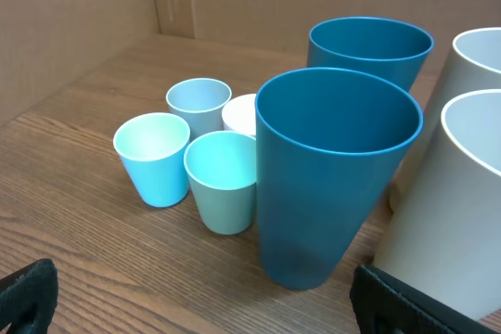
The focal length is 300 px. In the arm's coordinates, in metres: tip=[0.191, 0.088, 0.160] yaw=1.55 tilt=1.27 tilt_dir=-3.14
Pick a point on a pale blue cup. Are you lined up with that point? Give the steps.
Pale blue cup: pixel (199, 96)
Where the gripper would land if lowered straight down: below the image
Offset right in the image ≈ -0.017 m
Offset up in the image ≈ 0.298 m
Image right, in the arm's axes = (cos(yaw), sin(yaw)) = (cos(1.55), sin(1.55)) = (0.021, 1.000)
Image up, in the arm's axes = (-sin(yaw), cos(yaw)) = (-1.000, 0.021)
Move = offset right × image right + offset up × image up = -0.017 × (0.021, 1.000) + 0.298 × (-1.000, 0.021) = (-0.298, -0.011) m
Goal = tip + move = (0.191, 0.088) + (-0.298, -0.011) = (-0.107, 0.077) m
Length of the move = √((-0.298)² + (-0.011)²) = 0.298 m
Lined up (within 0.02 m)? 0.298 ≥ 0.02, so no
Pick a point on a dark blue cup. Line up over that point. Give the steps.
Dark blue cup: pixel (340, 119)
Where the gripper would land if lowered straight down: below the image
Offset right in the image ≈ 0.095 m
Offset up in the image ≈ 0.137 m
Image right, in the arm's axes = (cos(yaw), sin(yaw)) = (cos(1.55), sin(1.55)) = (0.021, 1.000)
Image up, in the arm's axes = (-sin(yaw), cos(yaw)) = (-1.000, 0.021)
Move = offset right × image right + offset up × image up = 0.095 × (0.021, 1.000) + 0.137 × (-1.000, 0.021) = (-0.135, 0.098) m
Goal = tip + move = (0.191, 0.088) + (-0.135, 0.098) = (0.056, 0.186) m
Length of the move = √((-0.135)² + 0.098²) = 0.167 m
Lined up before moving (within 0.02 m)? 0.167 ≥ 0.02, so no
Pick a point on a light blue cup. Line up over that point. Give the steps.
Light blue cup: pixel (151, 138)
Where the gripper would land if lowered straight down: below the image
Offset right in the image ≈ -0.069 m
Offset up in the image ≈ 0.221 m
Image right, in the arm's axes = (cos(yaw), sin(yaw)) = (cos(1.55), sin(1.55)) = (0.021, 1.000)
Image up, in the arm's axes = (-sin(yaw), cos(yaw)) = (-1.000, 0.021)
Move = offset right × image right + offset up × image up = -0.069 × (0.021, 1.000) + 0.221 × (-1.000, 0.021) = (-0.222, -0.064) m
Goal = tip + move = (0.191, 0.088) + (-0.222, -0.064) = (-0.031, 0.024) m
Length of the move = √((-0.222)² + (-0.064)²) = 0.231 m
Lined up before moving (within 0.02 m)? 0.231 ≥ 0.02, so no
